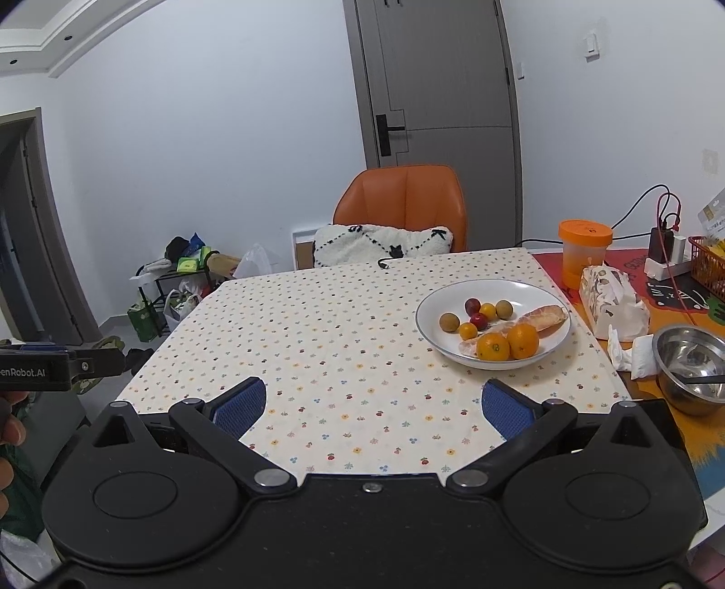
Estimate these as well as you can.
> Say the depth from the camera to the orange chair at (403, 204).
1088 mm
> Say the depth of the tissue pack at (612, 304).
349 mm
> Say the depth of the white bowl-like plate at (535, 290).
436 mm
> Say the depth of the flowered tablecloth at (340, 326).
493 mm
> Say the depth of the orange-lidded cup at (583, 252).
457 mm
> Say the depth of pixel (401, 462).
272 mm
